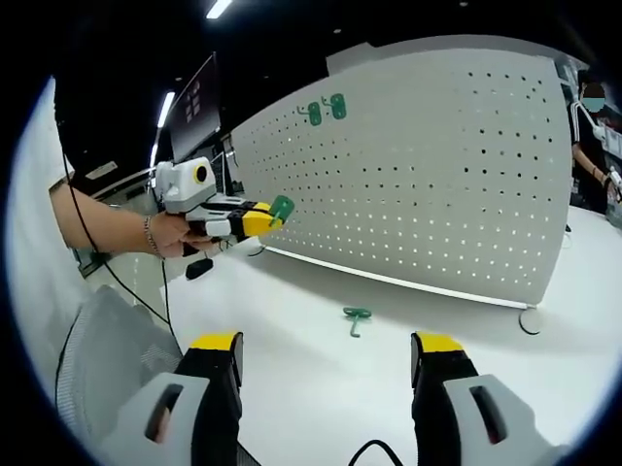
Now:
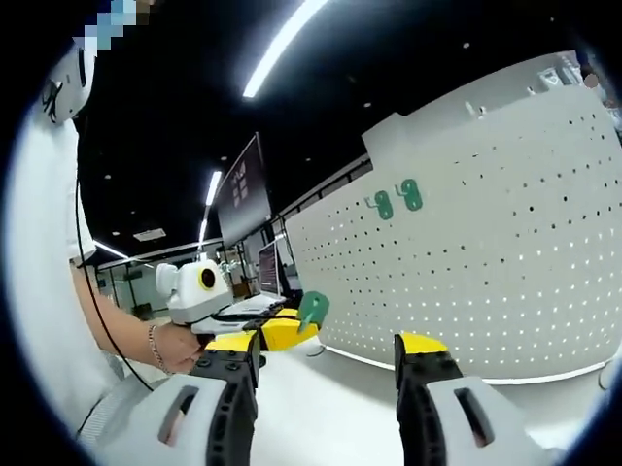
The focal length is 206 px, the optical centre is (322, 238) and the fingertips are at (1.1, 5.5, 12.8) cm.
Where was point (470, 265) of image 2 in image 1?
[401, 185]
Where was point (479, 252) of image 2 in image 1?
[409, 175]
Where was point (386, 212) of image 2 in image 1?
[316, 119]
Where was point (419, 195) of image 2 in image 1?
[344, 107]
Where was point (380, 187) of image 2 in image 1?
[313, 100]
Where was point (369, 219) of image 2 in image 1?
[302, 126]
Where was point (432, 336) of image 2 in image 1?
[365, 245]
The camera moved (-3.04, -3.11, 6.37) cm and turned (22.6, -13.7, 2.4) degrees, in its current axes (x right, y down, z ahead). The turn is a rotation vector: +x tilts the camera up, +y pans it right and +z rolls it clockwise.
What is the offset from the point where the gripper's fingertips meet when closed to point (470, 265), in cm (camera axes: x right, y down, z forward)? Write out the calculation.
Same point in image 1: (401, 185)
Lens distortion: too large to triangulate
Estimated depth ≈ 21.0 cm
Right of the camera ≈ 18.8 cm
Down from the camera ≈ 3.4 cm
From the fingertips = (right, down, depth) − fingertips = (18.8, 3.4, 21.0) − (1.1, 5.5, 12.8) = (17.7, -2.1, 8.2) cm
If I closed now, would that point be between the fingertips? no
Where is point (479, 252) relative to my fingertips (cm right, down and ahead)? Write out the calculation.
Same point in image 1: (409, 175)
Lens distortion: too large to triangulate
Estimated depth ≈ 19.9 cm
Right of the camera ≈ 19.4 cm
Down from the camera ≈ 1.8 cm
From the fingertips = (right, down, depth) − fingertips = (19.4, 1.8, 19.9) − (1.1, 5.5, 12.8) = (18.3, -3.7, 7.1) cm
If I closed now, would that point be between the fingertips? no
